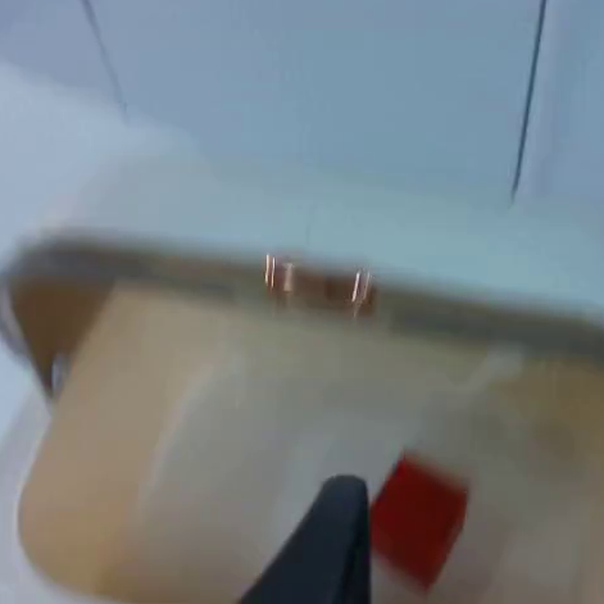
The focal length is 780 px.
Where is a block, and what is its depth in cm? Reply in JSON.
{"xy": [418, 518], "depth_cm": 49.7}
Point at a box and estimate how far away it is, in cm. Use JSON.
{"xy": [354, 412], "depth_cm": 57.4}
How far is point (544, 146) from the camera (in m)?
0.54
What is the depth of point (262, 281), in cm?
36.3
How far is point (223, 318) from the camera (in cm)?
57.9
